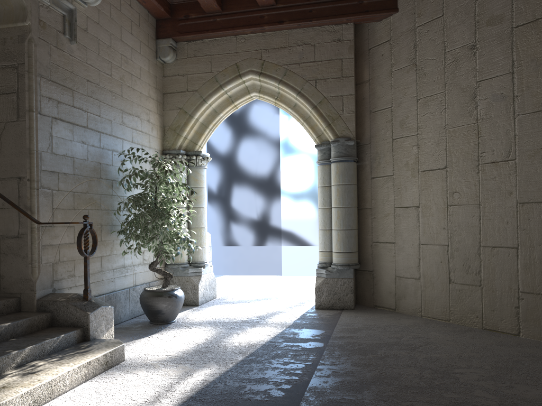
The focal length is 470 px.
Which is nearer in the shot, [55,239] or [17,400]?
[17,400]

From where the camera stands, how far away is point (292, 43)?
4.93 m

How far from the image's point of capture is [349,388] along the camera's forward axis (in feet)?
8.29

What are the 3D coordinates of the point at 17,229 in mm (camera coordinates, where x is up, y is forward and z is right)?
(-31, 3317, -1792)

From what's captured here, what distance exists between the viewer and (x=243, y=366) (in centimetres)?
295

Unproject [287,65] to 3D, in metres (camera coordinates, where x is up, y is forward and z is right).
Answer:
(1.68, 4.95, 0.17)

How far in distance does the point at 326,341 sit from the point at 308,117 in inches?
100

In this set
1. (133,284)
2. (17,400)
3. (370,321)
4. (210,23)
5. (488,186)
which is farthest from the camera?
(210,23)

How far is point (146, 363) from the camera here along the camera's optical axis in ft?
9.97

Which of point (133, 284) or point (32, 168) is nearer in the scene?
point (32, 168)

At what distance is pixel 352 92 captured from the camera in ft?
15.7

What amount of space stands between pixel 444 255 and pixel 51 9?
3.74 meters

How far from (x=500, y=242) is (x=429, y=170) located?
929mm

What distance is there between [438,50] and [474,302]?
2.23 m

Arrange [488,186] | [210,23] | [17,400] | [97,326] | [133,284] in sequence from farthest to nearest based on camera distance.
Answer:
[210,23] > [133,284] > [488,186] > [97,326] > [17,400]

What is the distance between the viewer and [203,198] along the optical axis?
17.7 feet

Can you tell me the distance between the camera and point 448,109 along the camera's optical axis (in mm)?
4089

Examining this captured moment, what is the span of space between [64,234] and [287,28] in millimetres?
3050

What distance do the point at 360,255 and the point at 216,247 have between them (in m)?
6.95

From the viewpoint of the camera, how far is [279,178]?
22.6ft

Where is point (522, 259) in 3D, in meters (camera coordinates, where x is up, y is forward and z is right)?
(-0.27, 3.56, 1.91)

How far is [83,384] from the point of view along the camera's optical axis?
8.73ft

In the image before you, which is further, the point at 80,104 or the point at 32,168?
the point at 80,104
